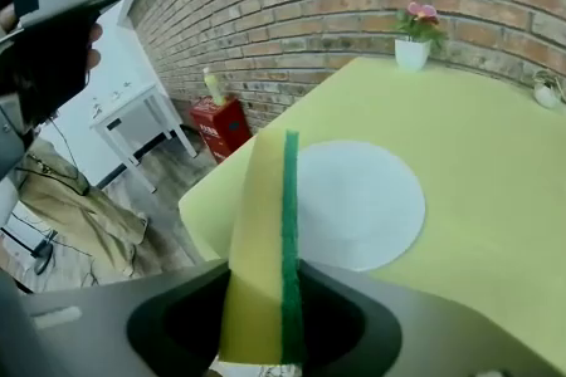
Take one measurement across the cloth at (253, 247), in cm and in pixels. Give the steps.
Real span ≈ 3.5 cm
Edge pixels: (230, 247), (297, 247)
Span in pixels = 297 - 230 = 67 px
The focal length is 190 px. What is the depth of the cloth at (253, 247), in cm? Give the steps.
Depth = focal length · real span / span in pixels = 190 · 3.5 / 67 = 9.9 cm
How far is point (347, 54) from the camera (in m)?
0.507
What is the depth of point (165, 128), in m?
2.044
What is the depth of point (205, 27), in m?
0.817
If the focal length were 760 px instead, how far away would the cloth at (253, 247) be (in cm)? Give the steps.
Depth = focal length · real span / span in pixels = 760 · 3.5 / 67 = 39.7 cm
